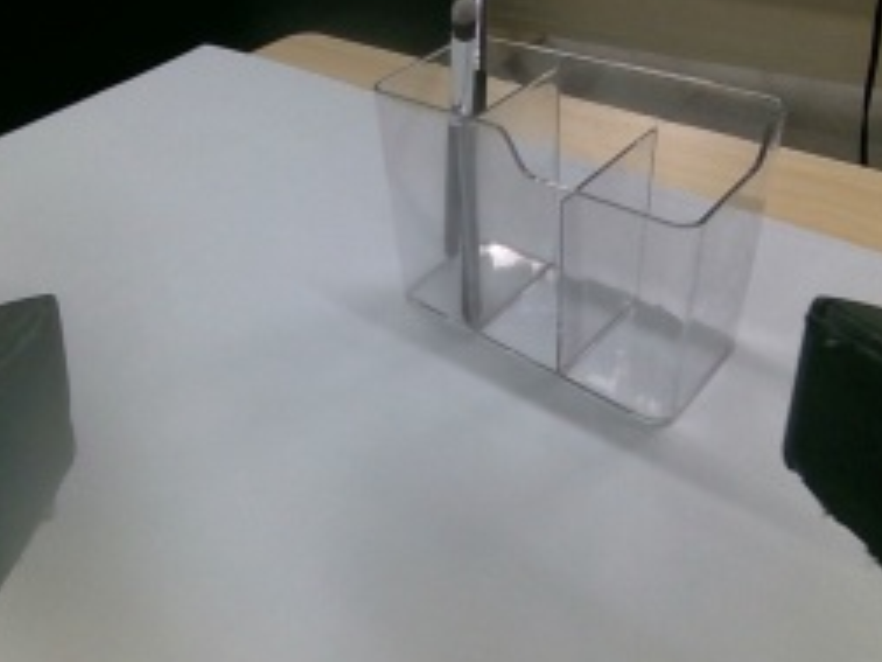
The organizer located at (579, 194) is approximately 133mm in width.
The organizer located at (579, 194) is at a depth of 233mm.
